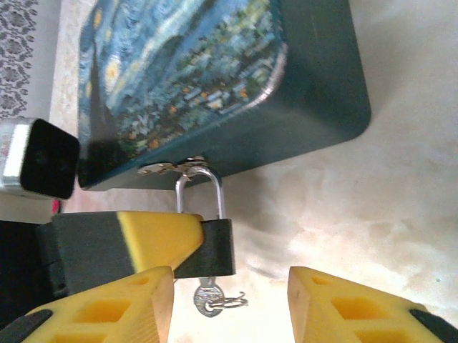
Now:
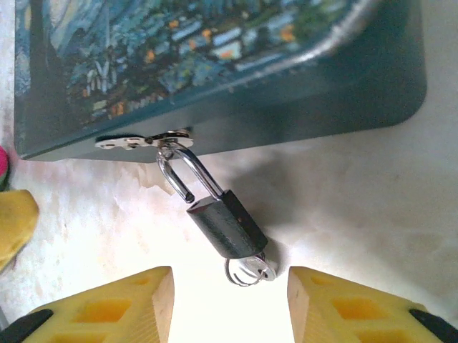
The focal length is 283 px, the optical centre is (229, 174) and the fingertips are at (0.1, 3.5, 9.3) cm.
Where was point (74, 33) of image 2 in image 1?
[123, 98]
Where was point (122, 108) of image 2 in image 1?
[157, 143]
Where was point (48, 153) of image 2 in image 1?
[103, 183]
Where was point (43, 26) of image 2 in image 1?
[100, 95]
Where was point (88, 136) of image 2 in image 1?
[133, 165]
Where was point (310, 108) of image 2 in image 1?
[277, 134]
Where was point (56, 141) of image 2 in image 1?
[110, 172]
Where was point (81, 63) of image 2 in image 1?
[128, 117]
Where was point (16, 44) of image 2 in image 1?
[79, 108]
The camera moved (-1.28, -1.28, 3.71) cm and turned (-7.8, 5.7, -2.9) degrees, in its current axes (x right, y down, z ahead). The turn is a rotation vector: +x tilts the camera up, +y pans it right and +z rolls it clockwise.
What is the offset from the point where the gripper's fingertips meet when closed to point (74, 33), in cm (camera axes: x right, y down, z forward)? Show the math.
In image 1: (123, 98)
Lens distortion: small
Corrected for the turn = (123, 98) rotated by (7.8, -5.7, 2.9) degrees = (89, 44)
Parallax in x = 89 - 74 = 15 px
Pixels from centre = 89 - 229 = -140 px
Depth = (focal length · move right - pixels from centre · move ahead) / parallax = (283 · (-1.28) - (-140) · 3.71) / 15 = (-362.24 - (-519.4)) / 15 = 157.16 / 15 = 10.5 cm
Right of the camera ≈ -5.9 cm
Down from the camera ≈ -5.3 cm
Offset = (right, down, depth) - fingertips = (-5.9, -5.3, 10.5) - (0.1, 3.5, 9.3) = (-6.0, -8.8, 1.2) cm
Between the fingers? no
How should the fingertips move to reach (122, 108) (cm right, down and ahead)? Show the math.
In image 1: (157, 143)
Lens distortion: small
Corrected for the turn = (157, 143) rotated by (7.8, -5.7, 2.9) degrees = (127, 97)
Parallax in y = 97 - 108 = -11 px
Pixels from centre = 97 - 174 = -77 px
Depth = (focal length · move down - pixels from centre · move ahead) / parallax = (283 · (-1.28) - (-77) · 3.71) / (-11) = (-362.24 - (-285.67)) / (-11) = -76.57 / (-11) = 7.0 cm
Right of the camera = (x - centre x) · depth / focal length = (122 - 229) · 7.0 / 283 = -2.6 cm
Down from the camera = (y - centre y) · depth / focal length = (108 - 174) · 7.0 / 283 = -1.6 cm
Offset = (right, down, depth) - fingertips = (-2.6, -1.6, 7.0) - (0.1, 3.5, 9.3) = (-2.7, -5.1, -2.3) cm
Between the fingers? no
